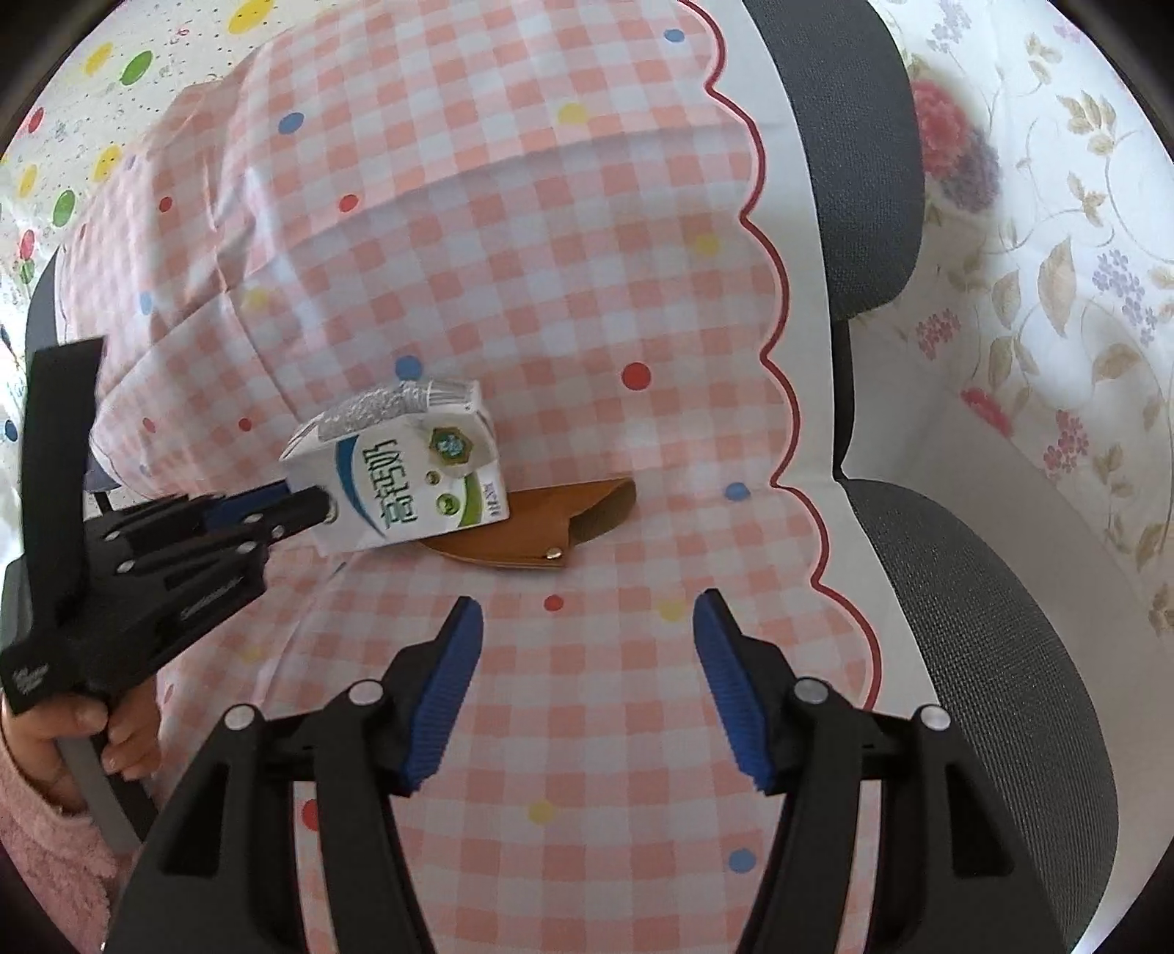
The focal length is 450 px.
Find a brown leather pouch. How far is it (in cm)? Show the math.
Pixel: (544, 524)
Opposite edges: (420, 545), (626, 517)
Size in the image = sqrt((626 - 420)**2 + (545 - 517)**2) = 208 px
True size ~ 11.5 cm
Distance from the camera = focal length * true size / size in the image = 450 * 11.5 / 208 = 24.9 cm
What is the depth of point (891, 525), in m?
0.20
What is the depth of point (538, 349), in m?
0.22
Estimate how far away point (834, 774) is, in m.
0.05
